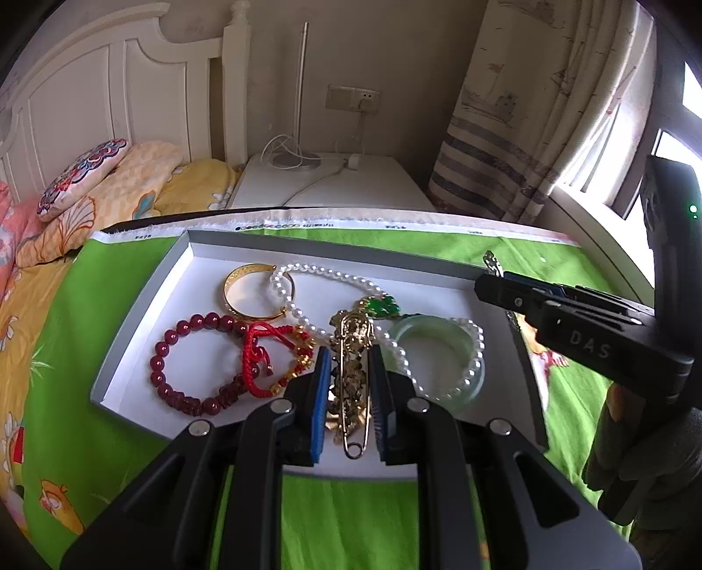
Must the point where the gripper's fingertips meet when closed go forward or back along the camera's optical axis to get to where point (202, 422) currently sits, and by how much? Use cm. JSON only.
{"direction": "back", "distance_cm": 6.4}

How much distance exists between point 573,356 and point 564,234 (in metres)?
0.496

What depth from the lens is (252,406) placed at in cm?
14.8

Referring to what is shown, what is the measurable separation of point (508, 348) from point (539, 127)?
24.29 inches

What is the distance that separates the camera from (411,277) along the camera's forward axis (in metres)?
0.237

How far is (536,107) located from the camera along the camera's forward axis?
439 millimetres

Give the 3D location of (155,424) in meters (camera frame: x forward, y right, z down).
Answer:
(0.122, -0.123, 0.086)

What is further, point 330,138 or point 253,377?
point 330,138

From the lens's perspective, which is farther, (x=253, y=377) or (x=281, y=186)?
(x=281, y=186)

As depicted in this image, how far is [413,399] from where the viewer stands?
0.080m

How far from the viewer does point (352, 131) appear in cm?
82.4

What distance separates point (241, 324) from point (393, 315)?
0.373 feet

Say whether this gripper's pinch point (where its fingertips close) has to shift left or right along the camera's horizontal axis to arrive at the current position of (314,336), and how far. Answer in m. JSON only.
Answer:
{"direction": "left", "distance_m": 0.024}

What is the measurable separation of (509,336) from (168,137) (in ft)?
3.383

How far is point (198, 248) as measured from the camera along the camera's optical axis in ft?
0.725

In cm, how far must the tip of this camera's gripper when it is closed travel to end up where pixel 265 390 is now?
6.0

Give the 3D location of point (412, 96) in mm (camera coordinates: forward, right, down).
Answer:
(746, 215, -663)

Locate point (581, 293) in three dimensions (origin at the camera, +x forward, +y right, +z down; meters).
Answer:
(0.142, 0.167, 0.004)

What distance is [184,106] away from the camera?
59.8cm

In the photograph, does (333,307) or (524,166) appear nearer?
(333,307)

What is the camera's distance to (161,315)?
0.572 feet

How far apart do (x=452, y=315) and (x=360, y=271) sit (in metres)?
0.089

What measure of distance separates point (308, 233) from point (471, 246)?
7.64 inches

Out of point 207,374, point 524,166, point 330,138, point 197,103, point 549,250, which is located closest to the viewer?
point 207,374

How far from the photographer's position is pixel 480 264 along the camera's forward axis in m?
0.284

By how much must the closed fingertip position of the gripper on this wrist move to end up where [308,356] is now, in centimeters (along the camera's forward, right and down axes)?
(4.4, -2.7, 1.0)

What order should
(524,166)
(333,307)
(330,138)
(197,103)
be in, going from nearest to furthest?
(333,307), (524,166), (197,103), (330,138)
